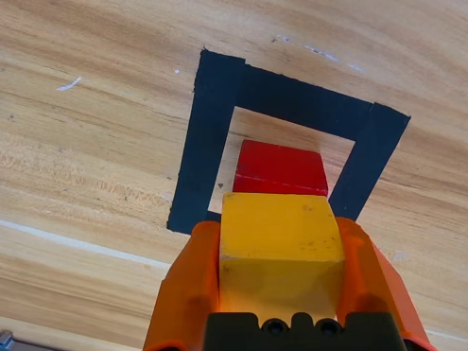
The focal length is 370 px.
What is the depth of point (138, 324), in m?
0.265
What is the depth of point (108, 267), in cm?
23.7
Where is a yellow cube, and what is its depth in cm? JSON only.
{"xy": [282, 253], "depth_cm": 12.6}
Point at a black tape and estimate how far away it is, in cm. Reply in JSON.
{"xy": [227, 82], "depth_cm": 17.2}
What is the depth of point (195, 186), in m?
0.203
